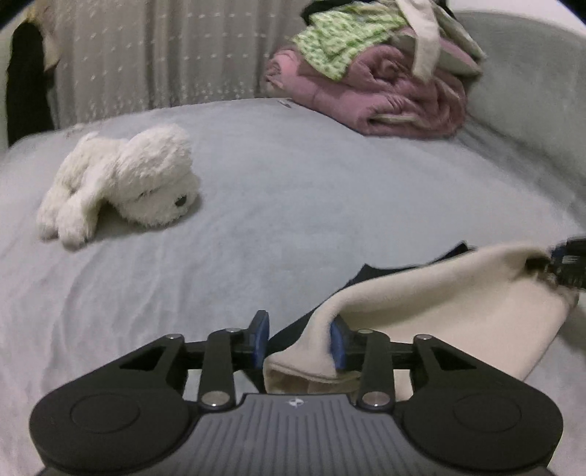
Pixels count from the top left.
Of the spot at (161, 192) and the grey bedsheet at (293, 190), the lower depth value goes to the spot at (161, 192).
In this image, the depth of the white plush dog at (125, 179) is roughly 10.4 in.
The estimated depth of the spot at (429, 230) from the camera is 14.1 in.
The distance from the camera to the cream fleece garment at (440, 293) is 7.8 in.
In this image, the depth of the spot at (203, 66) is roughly 65.5 in.
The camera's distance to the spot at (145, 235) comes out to 11.6 in.
